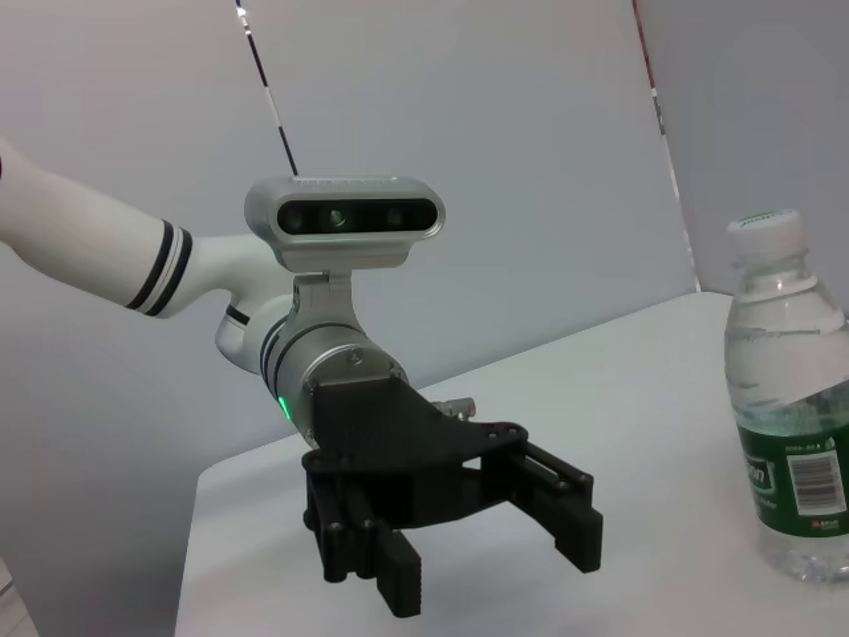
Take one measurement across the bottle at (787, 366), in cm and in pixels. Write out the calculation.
Physical span ≈ 18.5 cm
Opposite edges: (787, 210), (787, 573)
Span in the image = 573 - 210 = 363 px
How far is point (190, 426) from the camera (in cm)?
86.3
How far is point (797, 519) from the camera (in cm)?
38.5
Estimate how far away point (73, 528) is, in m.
0.855
